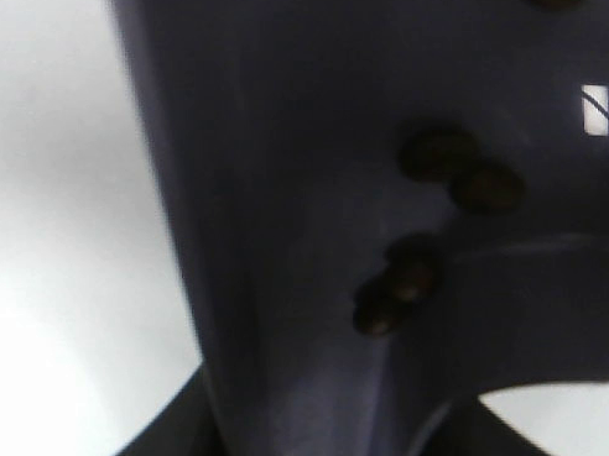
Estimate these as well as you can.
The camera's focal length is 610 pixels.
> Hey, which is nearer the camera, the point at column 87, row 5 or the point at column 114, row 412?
point at column 87, row 5
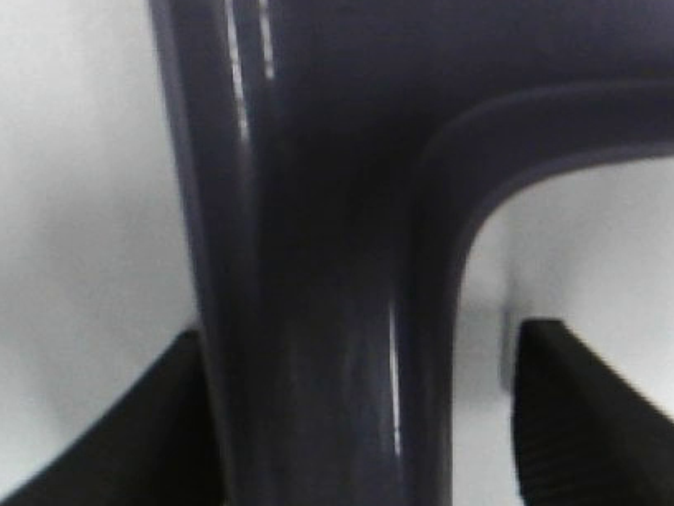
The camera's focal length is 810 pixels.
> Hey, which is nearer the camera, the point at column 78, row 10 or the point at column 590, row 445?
point at column 590, row 445
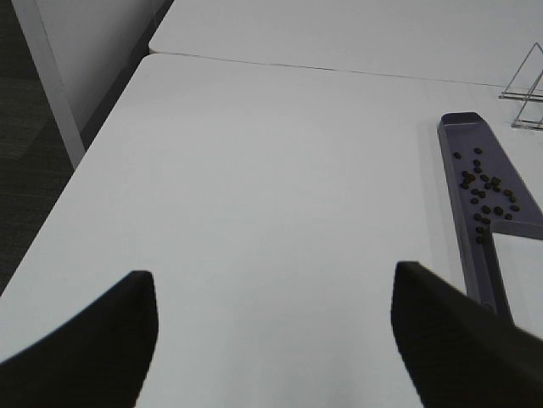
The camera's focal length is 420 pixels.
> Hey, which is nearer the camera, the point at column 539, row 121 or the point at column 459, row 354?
point at column 459, row 354
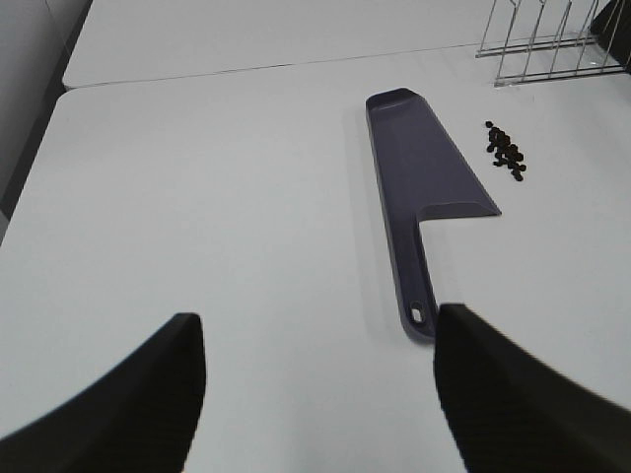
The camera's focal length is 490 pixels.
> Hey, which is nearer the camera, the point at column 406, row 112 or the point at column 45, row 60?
point at column 406, row 112
